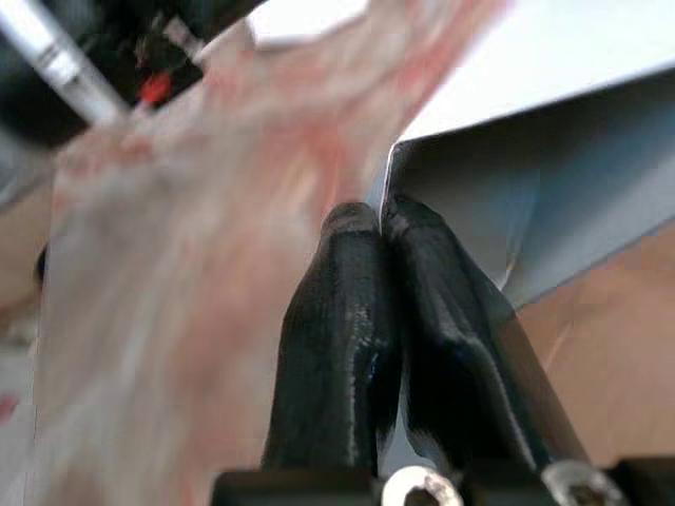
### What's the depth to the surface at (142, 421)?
183 mm from the camera.

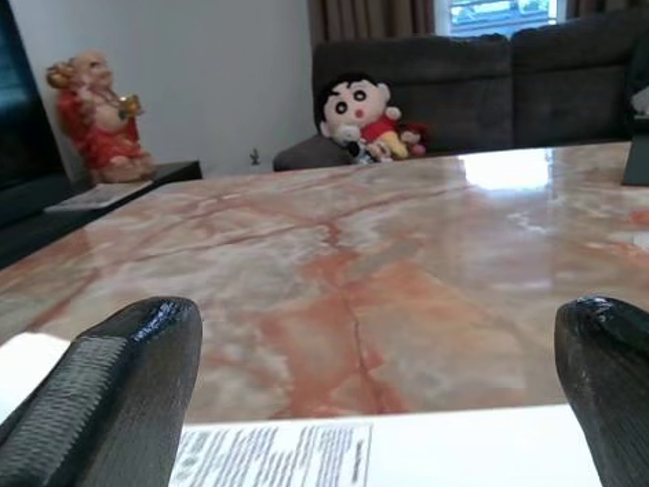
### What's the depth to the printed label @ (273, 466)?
192 mm from the camera.

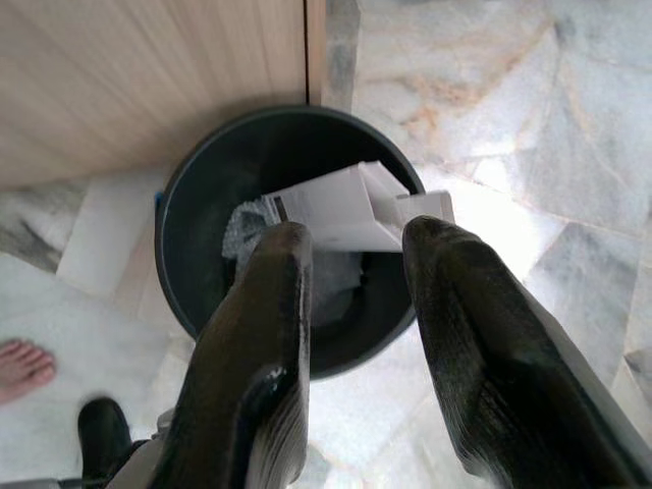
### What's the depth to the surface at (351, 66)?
734 mm from the camera.

